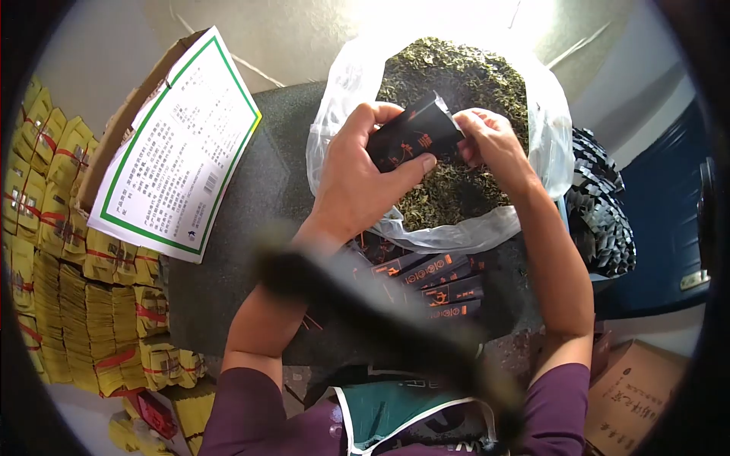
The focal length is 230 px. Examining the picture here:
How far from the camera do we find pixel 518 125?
27.1 cm

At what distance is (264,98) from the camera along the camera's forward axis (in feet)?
1.584

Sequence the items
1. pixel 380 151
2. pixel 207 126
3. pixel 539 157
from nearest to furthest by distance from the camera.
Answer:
1. pixel 380 151
2. pixel 539 157
3. pixel 207 126

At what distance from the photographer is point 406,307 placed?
0.324 m

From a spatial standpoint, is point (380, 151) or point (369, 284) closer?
point (380, 151)

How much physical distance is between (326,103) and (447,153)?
20.6 centimetres

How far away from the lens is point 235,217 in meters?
0.384

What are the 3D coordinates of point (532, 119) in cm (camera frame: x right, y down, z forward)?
(25.5, -14.9, 25.6)

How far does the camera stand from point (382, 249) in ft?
1.173

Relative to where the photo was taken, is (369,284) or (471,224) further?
(369,284)

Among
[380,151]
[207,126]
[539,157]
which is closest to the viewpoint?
[380,151]

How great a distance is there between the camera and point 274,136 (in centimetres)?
44.5

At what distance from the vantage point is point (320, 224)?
0.661ft

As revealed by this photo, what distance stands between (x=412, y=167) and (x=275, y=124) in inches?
15.19

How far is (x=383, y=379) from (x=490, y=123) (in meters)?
0.439

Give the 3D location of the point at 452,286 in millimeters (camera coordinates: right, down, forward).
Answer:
(137, 103, 321)

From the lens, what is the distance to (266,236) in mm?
373

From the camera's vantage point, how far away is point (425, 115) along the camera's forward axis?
167mm

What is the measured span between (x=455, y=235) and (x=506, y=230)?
0.088 m

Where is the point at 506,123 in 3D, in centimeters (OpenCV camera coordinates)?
(17.8, -11.6, 22.8)

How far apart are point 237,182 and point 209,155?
8.8 cm

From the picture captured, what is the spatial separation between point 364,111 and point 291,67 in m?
0.437
